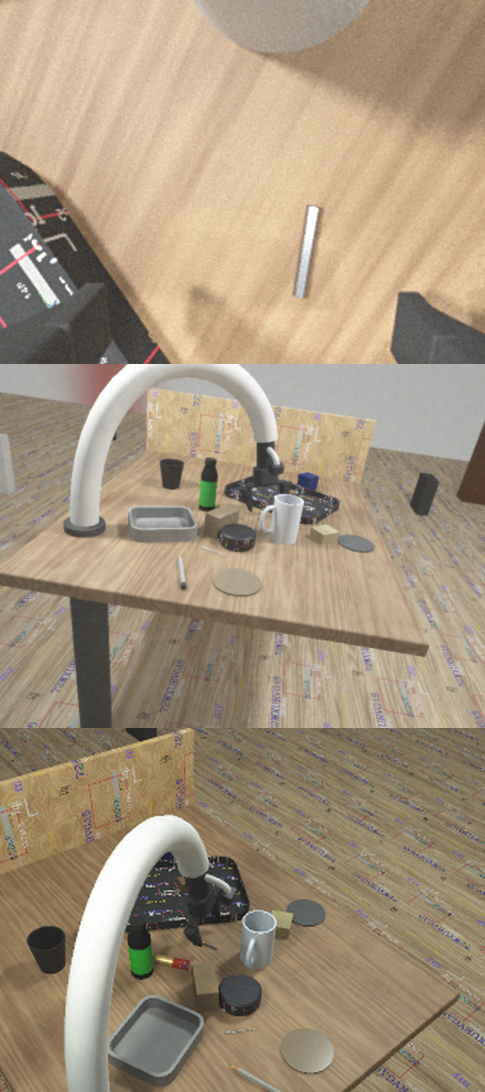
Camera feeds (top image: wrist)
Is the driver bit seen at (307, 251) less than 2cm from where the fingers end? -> No.
